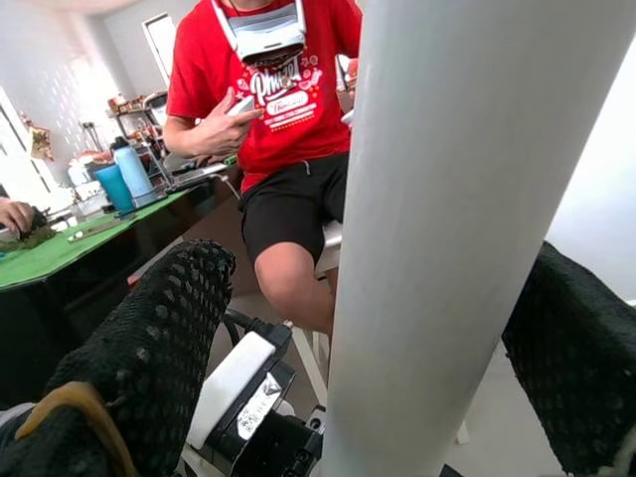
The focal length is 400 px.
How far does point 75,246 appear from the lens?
106.2 cm

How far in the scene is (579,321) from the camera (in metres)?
0.064

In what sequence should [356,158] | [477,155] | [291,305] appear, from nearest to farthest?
[477,155], [356,158], [291,305]

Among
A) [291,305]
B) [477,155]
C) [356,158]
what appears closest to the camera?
[477,155]

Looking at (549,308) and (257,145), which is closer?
(549,308)

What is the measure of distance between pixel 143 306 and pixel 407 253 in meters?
0.045

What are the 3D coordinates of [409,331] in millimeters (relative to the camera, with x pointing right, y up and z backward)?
(17, -18, -73)

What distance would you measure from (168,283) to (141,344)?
0.055 feet

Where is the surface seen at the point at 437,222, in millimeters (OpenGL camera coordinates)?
(17, 1, -58)

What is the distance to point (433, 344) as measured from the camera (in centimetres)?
7.2

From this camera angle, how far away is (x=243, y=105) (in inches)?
34.48

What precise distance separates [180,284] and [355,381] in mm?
41

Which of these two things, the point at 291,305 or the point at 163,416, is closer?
the point at 163,416

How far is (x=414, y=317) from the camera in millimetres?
71

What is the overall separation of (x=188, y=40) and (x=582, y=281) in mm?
1019

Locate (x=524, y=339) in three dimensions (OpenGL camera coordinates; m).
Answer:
(0.040, -0.021, -0.077)

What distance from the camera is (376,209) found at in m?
0.067

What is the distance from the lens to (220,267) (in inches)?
3.75

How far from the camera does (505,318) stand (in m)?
0.070

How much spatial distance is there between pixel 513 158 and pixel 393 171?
0.053 feet

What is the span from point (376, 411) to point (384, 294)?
3.0cm

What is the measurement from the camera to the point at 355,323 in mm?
79

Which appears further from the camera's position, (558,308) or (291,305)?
(291,305)
